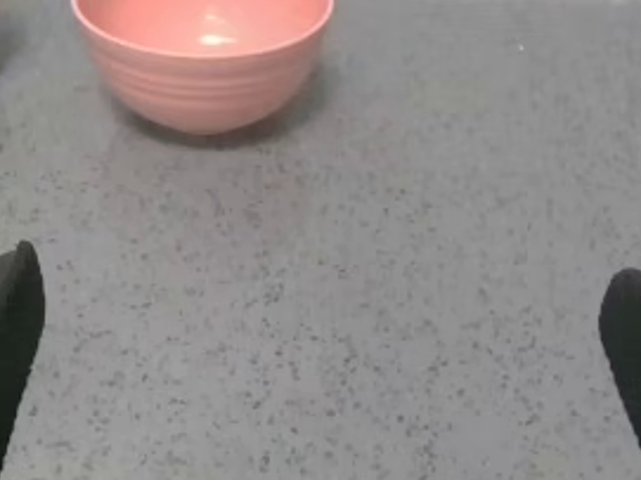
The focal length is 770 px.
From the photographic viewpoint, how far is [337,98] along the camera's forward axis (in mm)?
516

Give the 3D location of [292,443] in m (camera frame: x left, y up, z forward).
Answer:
(0.012, -0.083, 0.306)

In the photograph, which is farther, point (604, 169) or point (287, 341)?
point (604, 169)

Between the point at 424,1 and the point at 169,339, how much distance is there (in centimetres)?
40.3

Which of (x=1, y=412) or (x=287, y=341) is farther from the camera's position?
(x=287, y=341)

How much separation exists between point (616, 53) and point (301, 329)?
0.37 metres

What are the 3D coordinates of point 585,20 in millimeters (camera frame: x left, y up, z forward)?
(-203, 168, 634)

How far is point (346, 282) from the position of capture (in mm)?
381

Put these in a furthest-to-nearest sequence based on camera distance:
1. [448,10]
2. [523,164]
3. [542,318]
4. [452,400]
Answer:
[448,10] → [523,164] → [542,318] → [452,400]

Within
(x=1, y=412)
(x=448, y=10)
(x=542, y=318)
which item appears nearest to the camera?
(x=1, y=412)

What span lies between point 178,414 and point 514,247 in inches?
7.93

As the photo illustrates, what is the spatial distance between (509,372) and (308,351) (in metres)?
0.09

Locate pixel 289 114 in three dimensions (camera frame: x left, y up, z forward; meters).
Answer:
(0.021, 0.078, 0.494)

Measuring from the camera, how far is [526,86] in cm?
54.5

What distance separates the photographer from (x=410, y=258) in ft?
1.31

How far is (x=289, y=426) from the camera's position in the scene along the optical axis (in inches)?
12.28

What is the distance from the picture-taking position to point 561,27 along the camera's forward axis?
0.62 m

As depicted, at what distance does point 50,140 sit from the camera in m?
0.45

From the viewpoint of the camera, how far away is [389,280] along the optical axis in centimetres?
38.5

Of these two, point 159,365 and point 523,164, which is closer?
point 159,365

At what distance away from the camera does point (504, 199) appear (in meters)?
0.45

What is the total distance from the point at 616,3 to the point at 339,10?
22.8 centimetres

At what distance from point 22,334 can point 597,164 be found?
16.89 inches
